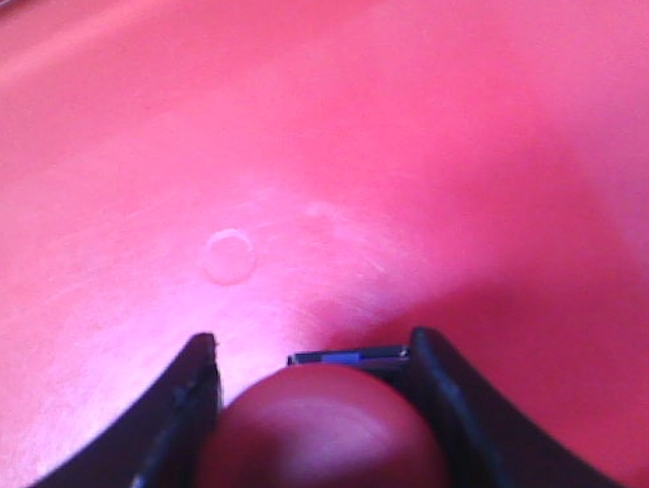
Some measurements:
Prompt: Estimate the camera's range to the surface at x=97, y=487.
Response: Approximately 7.0 centimeters

Prompt: Estimate the camera's range to the surface at x=581, y=426.
Response: Approximately 16.2 centimeters

Prompt: Estimate the camera's range to the surface at x=334, y=1.
Response: Approximately 18.8 centimeters

